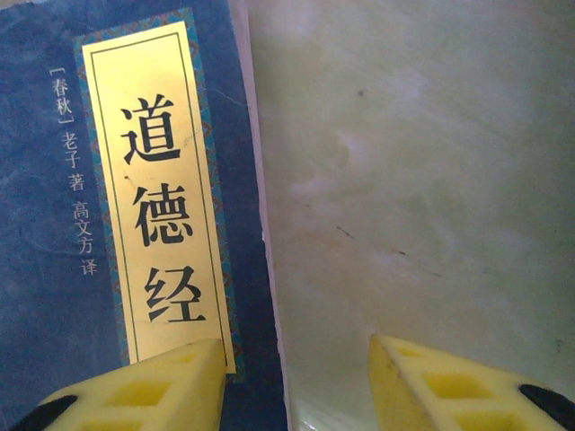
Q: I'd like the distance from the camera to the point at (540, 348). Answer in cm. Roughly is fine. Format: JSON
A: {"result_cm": 10}
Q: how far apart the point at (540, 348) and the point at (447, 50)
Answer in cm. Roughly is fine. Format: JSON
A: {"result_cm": 9}
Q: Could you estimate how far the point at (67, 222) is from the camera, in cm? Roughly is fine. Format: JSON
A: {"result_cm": 9}
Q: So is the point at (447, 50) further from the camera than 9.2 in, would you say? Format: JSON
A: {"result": false}
